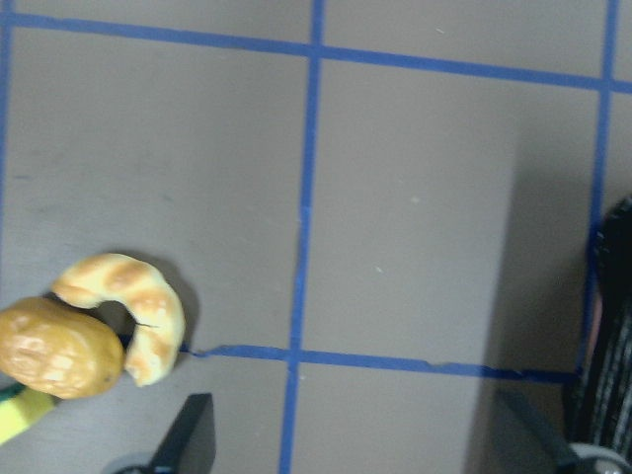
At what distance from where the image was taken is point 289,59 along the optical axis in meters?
0.35

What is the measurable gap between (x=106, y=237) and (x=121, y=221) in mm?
17

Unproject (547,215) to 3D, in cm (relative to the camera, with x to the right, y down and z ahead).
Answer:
(18.4, -1.8, 36.6)

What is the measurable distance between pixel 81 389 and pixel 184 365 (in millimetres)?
77

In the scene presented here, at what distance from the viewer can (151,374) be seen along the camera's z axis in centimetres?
33.6

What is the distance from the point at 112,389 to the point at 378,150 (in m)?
0.28

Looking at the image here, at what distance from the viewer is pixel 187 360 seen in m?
0.36

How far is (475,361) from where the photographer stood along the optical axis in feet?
1.21

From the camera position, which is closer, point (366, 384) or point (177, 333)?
point (177, 333)

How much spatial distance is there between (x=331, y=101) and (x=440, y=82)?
0.285ft

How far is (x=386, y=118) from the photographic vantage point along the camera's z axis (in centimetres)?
35.8

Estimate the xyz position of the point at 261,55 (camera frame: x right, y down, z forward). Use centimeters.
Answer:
(-4.3, -14.0, 35.1)

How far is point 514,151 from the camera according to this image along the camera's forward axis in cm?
36.3

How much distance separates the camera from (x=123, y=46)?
34.7cm

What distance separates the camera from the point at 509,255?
36.6cm

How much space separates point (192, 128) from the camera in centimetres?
35.2

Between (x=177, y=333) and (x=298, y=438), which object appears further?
(x=298, y=438)

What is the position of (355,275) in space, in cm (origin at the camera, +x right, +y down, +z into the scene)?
(3.0, 2.9, 36.3)

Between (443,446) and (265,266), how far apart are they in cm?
20.6

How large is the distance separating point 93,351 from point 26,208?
131mm
